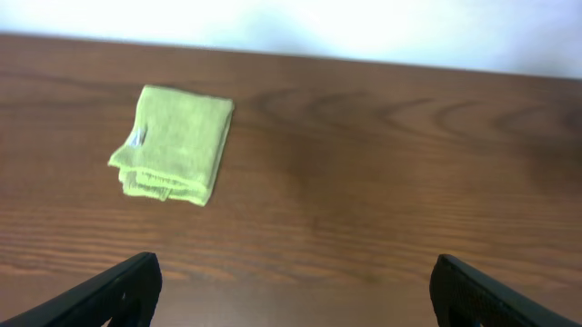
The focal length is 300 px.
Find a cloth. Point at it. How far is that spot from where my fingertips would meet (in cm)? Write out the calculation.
Where the fingertips would meet: at (290, 268), depth: about 9.5 cm
Cloth: at (166, 159), depth: about 37.7 cm
Ahead = object depth - fingertip depth = 37.7 - 9.5 = 28.2 cm
Right of the fingertips: about -16.0 cm
Down from the fingertips: about -4.0 cm
Total distance = sqrt(ahead^2 + right^2 + down^2) = sqrt(28.2^2 + (-16.0)^2 + (-4.0)^2) = 32.7 cm
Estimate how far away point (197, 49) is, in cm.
49.6
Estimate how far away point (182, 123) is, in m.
0.402
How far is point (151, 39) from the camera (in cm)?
50.3
